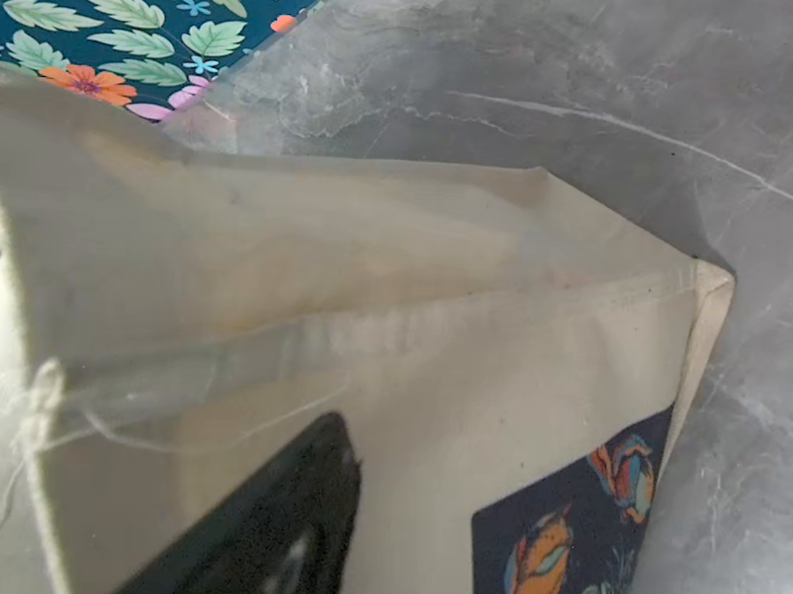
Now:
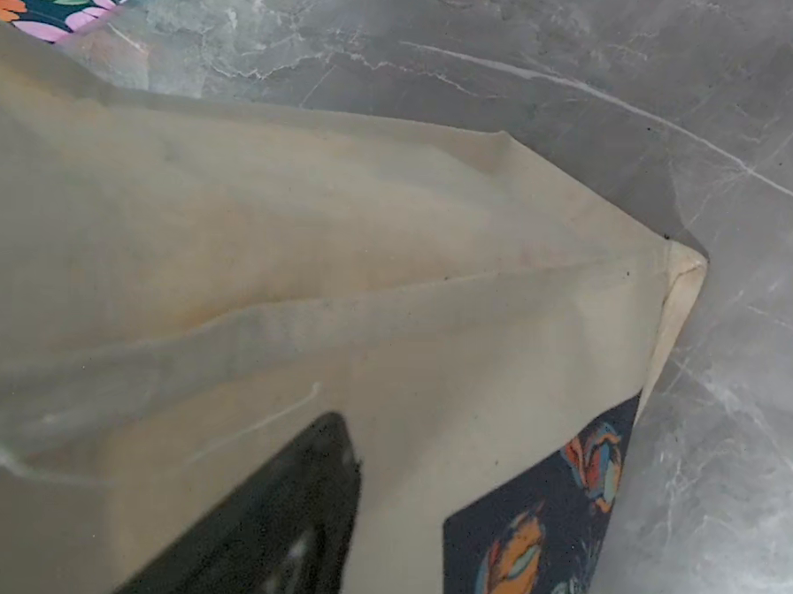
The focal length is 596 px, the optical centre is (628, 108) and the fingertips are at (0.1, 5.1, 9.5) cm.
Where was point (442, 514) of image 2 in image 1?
[470, 509]
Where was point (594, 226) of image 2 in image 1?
[623, 249]
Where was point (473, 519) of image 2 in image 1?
[500, 515]
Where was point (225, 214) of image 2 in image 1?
[277, 242]
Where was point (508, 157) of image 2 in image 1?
[544, 191]
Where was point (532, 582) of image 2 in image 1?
[561, 581]
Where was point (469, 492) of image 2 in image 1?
[496, 490]
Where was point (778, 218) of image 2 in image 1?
out of view
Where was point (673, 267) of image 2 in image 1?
[701, 285]
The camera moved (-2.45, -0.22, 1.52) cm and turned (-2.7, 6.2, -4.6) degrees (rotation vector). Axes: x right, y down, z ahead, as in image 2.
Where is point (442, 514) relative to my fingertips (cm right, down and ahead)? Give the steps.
Same point in image 1: (470, 509)
Lens distortion: small
Corrected for the turn = (470, 509) rotated by (2.7, -6.2, 4.6) degrees = (373, 467)
Disparity in x = 373 - 442 = -69 px
Pixels from centre = 373 - 628 = -255 px
Depth = (focal length × move right - pixels from centre × move ahead) / disparity = (596 × (-2.45) - (-255) × 1.52) / (-69) = (-1460.2 - (-387.6)) / (-69) = -1072.6 / (-69) = 15.5 cm
Right of the camera ≈ -4.9 cm
Down from the camera ≈ 9.9 cm
From the fingertips = (right, down, depth) - fingertips = (-4.9, 9.9, 15.5) - (0.1, 5.1, 9.5) = (-5.0, 4.8, 6.0) cm
Between the fingers? no
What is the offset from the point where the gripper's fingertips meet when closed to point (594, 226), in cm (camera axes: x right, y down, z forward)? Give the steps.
Same point in image 1: (623, 249)
Lens distortion: small
Corrected for the turn = (623, 249) rotated by (2.7, -6.2, 4.6) degrees = (548, 217)
Disparity in x = 548 - 594 = -46 px
Pixels from centre = 548 - 628 = -80 px
Depth = (focal length × move right - pixels from centre × move ahead) / disparity = (596 × (-2.45) - (-80) × 1.52) / (-46) = (-1460.2 - (-121.6)) / (-46) = -1338.6 / (-46) = 29.1 cm
Right of the camera ≈ -1.7 cm
Down from the camera ≈ 5.4 cm
From the fingertips = (right, down, depth) - fingertips = (-1.7, 5.4, 29.1) - (0.1, 5.1, 9.5) = (-1.8, 0.3, 19.6) cm
Between the fingers? no
